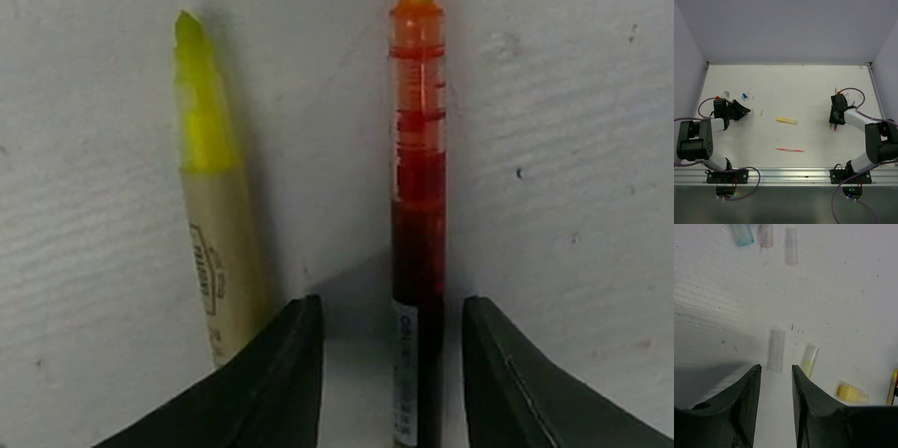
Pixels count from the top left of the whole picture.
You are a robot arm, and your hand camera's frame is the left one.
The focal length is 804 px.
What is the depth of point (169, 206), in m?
0.144
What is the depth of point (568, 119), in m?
0.143
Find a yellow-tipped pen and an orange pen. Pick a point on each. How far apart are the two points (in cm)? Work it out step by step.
Yellow-tipped pen: at (212, 184), depth ≈ 13.4 cm
Orange pen: at (418, 256), depth ≈ 14.1 cm
Offset across the image ≈ 3.7 cm
Depth offset = 14.1 - 13.4 = 0.7 cm
Distance = sqrt(offset across the image^2 + depth offset^2) = sqrt(3.7^2 + 0.7^2) = 3.8 cm
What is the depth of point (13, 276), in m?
0.146
